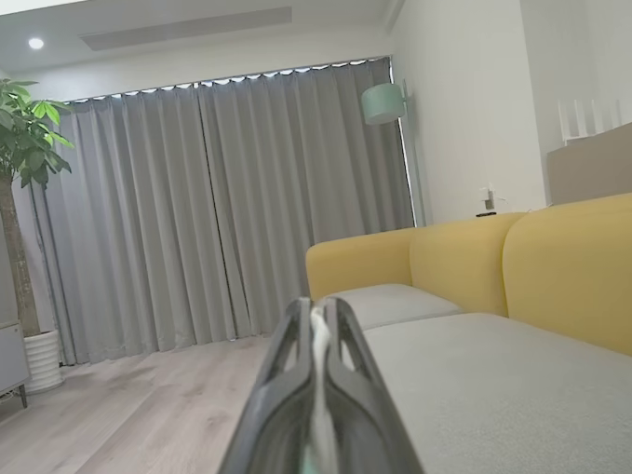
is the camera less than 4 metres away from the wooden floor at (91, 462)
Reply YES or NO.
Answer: YES
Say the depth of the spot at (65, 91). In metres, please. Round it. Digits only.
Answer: 3.58
